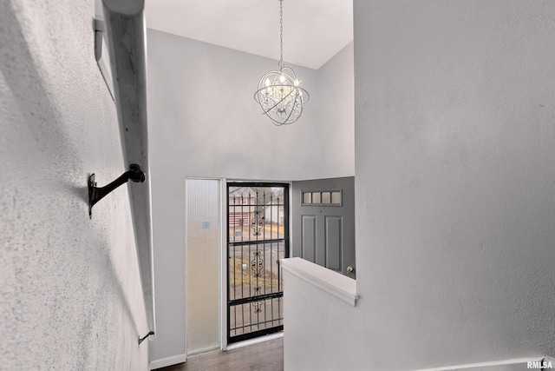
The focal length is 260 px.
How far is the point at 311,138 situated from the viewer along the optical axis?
3.64 meters

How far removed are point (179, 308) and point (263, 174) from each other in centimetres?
176

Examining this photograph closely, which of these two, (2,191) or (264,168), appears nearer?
(2,191)

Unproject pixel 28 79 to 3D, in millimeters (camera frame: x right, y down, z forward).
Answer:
(-229, -97, 243)

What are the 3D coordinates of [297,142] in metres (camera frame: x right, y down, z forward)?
(0.26, -0.58, 3.54)

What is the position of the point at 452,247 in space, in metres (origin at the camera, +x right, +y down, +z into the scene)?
(0.60, 0.21, 0.90)

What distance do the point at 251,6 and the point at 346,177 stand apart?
193 cm

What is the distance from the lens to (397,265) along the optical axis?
111cm

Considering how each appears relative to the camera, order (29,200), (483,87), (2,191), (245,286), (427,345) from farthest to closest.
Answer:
(245,286)
(427,345)
(483,87)
(29,200)
(2,191)

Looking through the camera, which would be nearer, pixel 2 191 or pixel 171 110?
pixel 2 191

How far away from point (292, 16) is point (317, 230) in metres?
2.32

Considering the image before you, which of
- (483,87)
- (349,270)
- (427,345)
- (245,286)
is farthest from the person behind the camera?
(245,286)

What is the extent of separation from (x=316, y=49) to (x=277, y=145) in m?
1.25

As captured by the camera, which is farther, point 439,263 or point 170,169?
point 170,169

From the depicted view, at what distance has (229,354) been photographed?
2977 millimetres

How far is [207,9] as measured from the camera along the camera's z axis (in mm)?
2523

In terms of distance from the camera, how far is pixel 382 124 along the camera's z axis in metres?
1.20

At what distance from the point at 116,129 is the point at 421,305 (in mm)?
1200

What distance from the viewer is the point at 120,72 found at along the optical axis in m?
0.36

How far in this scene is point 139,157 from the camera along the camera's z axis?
0.48 meters

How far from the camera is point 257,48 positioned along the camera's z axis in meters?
3.17

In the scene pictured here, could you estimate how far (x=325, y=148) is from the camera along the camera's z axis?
348 centimetres

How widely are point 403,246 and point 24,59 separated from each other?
1.19 metres
